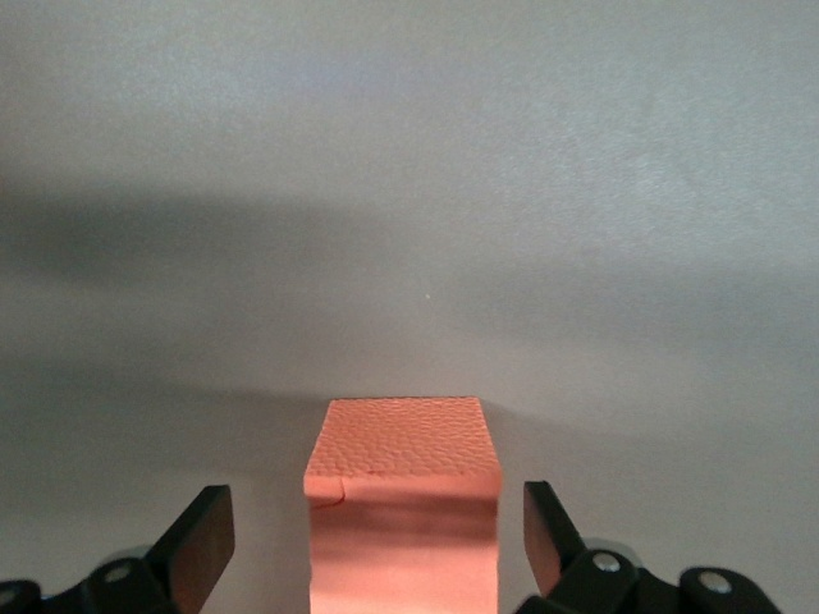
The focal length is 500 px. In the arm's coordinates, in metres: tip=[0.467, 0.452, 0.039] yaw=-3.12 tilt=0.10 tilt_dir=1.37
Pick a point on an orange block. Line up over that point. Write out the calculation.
Orange block: at (402, 479)
Going straight down, the gripper lands at: (379, 489)
Gap right in the picture: about 0.008 m
Gap up in the picture: about 0.015 m
Picture right, in the arm's axes = (cos(yaw), sin(yaw)) = (cos(-3.12), sin(-3.12)) = (-1.000, -0.022)
Picture up, in the arm's axes = (-sin(yaw), cos(yaw)) = (0.022, -1.000)
Move = gap right * picture right + gap up * picture up = 0.008 * (-1.000, -0.022) + 0.015 * (0.022, -1.000) = (-0.008, -0.015) m
Target = tip + move = (0.467, 0.452) + (-0.008, -0.015) = (0.459, 0.437) m
Length of the move = sqrt((-0.008)^2 + (-0.015)^2) = 0.017 m
Already lined up (within 0.02 m)? 0.017 < 0.02, so yes
